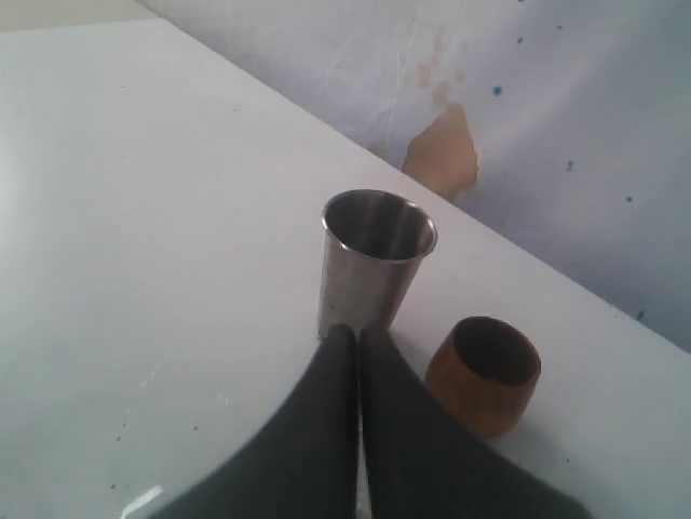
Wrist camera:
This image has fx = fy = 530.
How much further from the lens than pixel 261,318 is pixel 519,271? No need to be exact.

Just about 131 millimetres.

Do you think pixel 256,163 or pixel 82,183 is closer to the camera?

It's pixel 82,183.

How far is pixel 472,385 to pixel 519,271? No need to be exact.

Just about 258 millimetres.

